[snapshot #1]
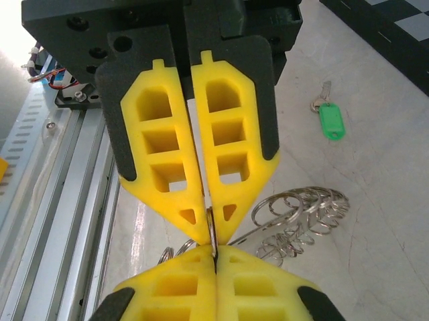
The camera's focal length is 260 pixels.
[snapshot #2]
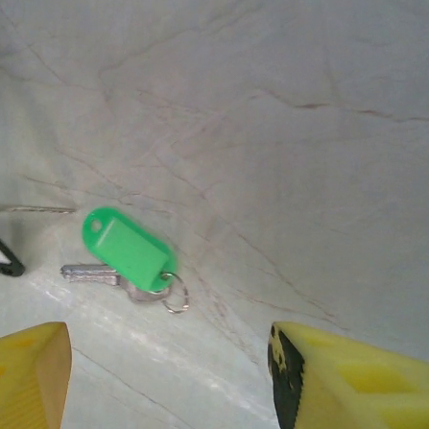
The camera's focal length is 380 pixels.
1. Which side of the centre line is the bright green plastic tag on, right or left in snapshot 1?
right
